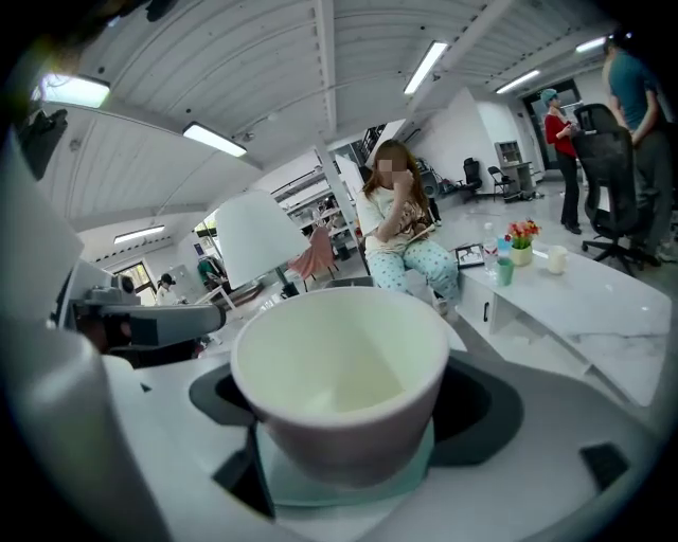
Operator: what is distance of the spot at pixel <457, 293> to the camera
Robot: Approximately 76.3 centimetres.
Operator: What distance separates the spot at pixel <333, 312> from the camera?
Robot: Somewhere near 9.8 centimetres.
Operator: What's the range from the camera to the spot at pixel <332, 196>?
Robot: I'd say 352.1 centimetres.
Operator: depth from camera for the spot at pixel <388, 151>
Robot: That's 71.0 centimetres.
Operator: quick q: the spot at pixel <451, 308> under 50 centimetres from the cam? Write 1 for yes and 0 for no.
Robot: 0
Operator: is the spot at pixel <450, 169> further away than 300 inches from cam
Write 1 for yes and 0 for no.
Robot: 0
